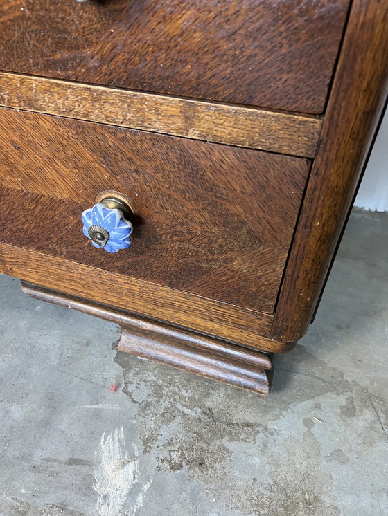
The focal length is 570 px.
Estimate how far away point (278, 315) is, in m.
0.419
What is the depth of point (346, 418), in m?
0.483
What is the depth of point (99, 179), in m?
0.399
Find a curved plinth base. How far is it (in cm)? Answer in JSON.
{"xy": [175, 344], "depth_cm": 50.3}
